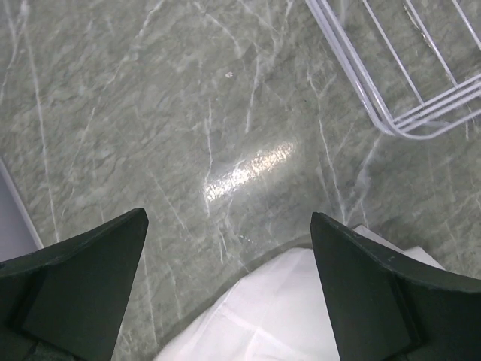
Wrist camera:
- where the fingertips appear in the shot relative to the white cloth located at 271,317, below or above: above
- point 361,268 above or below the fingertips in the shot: below
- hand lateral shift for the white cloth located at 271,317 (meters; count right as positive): 0.037
